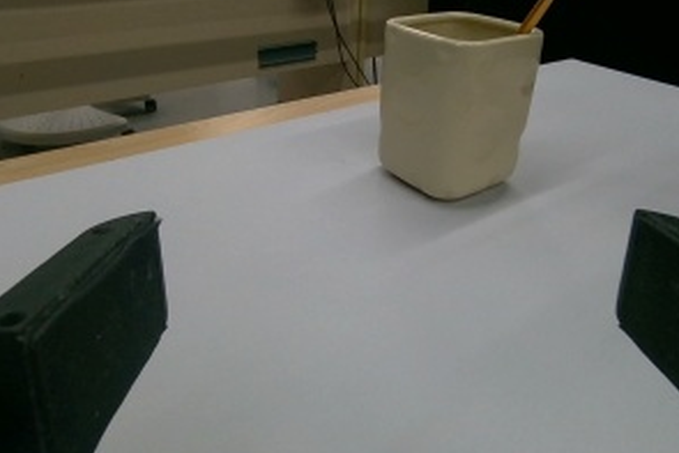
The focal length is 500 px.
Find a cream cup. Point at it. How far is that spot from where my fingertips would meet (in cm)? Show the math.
Where the fingertips would meet: pixel (379, 235), depth ≈ 11.4 cm
Cream cup: pixel (454, 102), depth ≈ 29.6 cm
Ahead = object depth - fingertip depth = 29.6 - 11.4 = 18.2 cm
Right of the fingertips ≈ 6.0 cm
Down from the fingertips ≈ -6.7 cm
Total distance = √(ahead² + right² + down²) = √(18.2² + 6.0² + (-6.7)²) = 20.3 cm
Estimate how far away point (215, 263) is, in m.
0.279
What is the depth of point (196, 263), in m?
0.278
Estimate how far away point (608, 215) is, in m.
0.328
